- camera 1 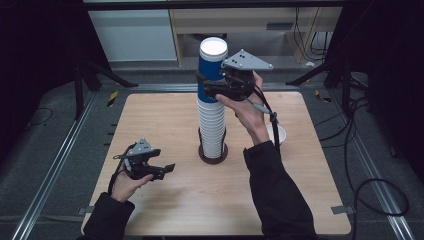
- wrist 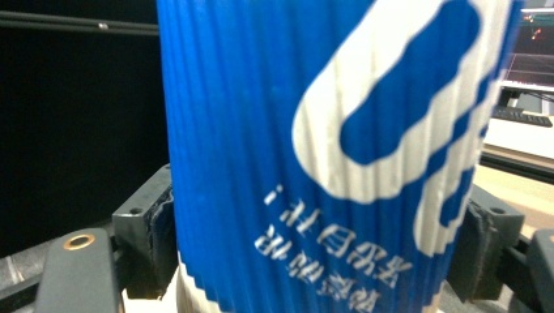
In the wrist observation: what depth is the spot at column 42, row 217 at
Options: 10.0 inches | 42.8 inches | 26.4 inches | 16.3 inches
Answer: 42.8 inches
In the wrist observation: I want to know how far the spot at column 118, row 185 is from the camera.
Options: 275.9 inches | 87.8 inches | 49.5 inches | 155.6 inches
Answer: 49.5 inches
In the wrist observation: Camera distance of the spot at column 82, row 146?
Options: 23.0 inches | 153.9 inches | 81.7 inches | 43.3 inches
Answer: 43.3 inches
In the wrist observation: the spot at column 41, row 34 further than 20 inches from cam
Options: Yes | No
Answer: Yes
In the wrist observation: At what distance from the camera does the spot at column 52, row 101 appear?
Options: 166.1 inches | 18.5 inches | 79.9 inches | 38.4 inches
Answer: 38.4 inches
